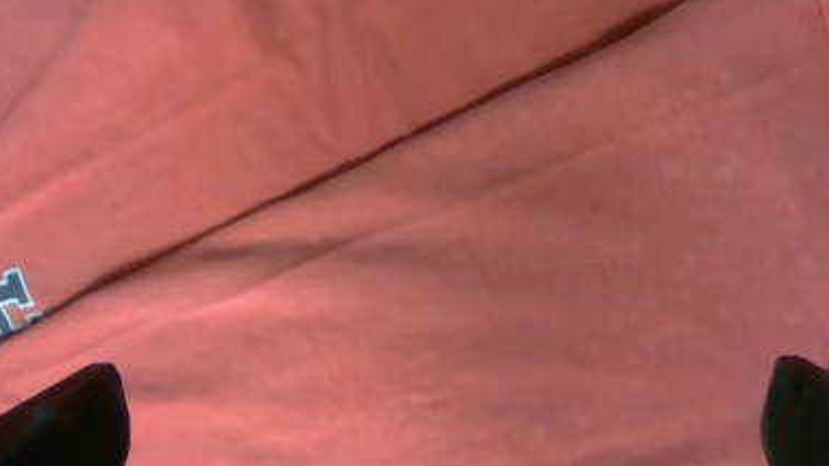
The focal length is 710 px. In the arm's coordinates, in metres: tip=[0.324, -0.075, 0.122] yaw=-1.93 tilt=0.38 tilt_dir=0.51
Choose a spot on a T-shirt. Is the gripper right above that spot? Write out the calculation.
T-shirt: pixel (414, 105)
Where the gripper would land: (565, 198)
Error right in the picture ≈ -0.049 m
Error up in the picture ≈ 0.026 m
Picture right, in the arm's axes = (cos(yaw), sin(yaw)) = (cos(-1.93), sin(-1.93)) = (-0.352, -0.936)
Picture up, in the arm's axes = (-sin(yaw), cos(yaw)) = (0.936, -0.352)
Move = error right × picture right + error up × picture up = -0.049 × (-0.352, -0.936) + 0.026 × (0.936, -0.352) = (0.042, 0.037) m
New position = tip + move = (0.324, -0.075) + (0.042, 0.037) = (0.366, -0.038) m
Distance to move = √(0.042² + 0.037²) = 0.056 m
Lined up (within 0.02 m)? 0.056 ≥ 0.02, so no
